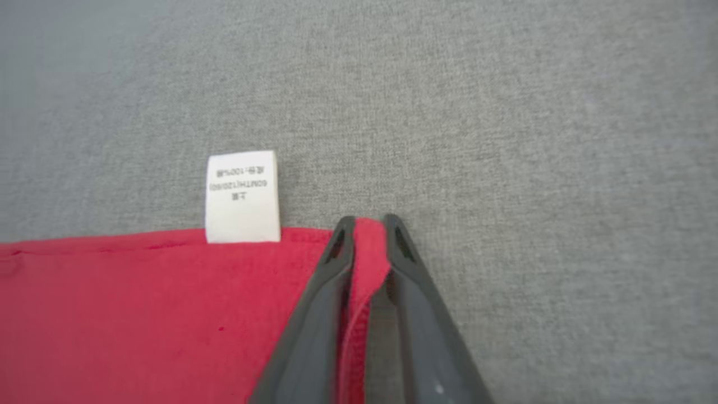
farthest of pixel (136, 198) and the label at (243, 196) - pixel (136, 198)
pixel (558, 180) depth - 3.6 inches
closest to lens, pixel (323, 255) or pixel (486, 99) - pixel (323, 255)
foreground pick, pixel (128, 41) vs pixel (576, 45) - pixel (576, 45)
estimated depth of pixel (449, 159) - 4.0 inches
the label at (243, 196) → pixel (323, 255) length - 1.6 inches
